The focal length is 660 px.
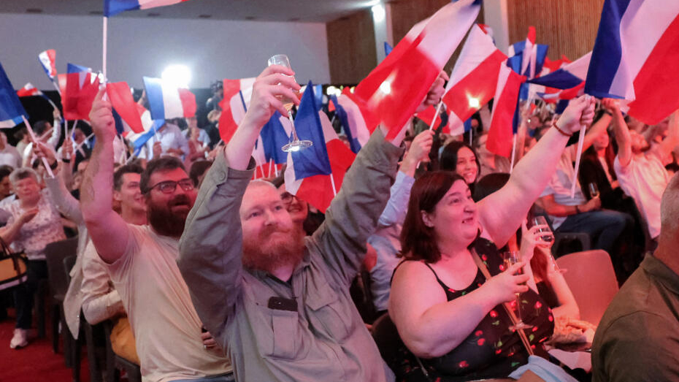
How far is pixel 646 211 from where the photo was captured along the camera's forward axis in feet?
17.8

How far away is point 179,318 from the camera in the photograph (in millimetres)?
2510

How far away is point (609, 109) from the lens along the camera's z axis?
428 cm

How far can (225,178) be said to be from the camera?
1.70 m

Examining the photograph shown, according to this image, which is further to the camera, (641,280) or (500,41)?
(500,41)

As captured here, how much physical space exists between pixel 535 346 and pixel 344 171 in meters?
1.71

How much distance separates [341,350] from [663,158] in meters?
4.99

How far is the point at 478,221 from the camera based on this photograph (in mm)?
2760

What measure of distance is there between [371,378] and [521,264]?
62 centimetres

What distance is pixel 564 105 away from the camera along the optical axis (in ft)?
21.7

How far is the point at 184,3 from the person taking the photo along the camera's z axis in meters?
13.4

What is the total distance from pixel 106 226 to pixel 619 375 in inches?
69.7

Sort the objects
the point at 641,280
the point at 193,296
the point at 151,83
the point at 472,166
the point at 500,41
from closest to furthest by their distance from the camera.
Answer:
the point at 641,280
the point at 193,296
the point at 472,166
the point at 151,83
the point at 500,41

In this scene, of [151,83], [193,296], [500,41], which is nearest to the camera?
[193,296]

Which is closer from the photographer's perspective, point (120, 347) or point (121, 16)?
point (120, 347)

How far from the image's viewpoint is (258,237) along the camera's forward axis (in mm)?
2116

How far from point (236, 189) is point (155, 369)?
1.14m

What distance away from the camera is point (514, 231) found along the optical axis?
281cm

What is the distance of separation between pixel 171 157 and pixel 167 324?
2.52ft

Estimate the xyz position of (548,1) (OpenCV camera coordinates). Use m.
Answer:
(3.81, -3.46, 11.99)

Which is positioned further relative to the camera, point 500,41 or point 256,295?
point 500,41

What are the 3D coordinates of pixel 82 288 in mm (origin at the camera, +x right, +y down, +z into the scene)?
(-1281, 485, 3310)

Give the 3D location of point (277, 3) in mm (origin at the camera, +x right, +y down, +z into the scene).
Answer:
(-1374, -4132, 14554)
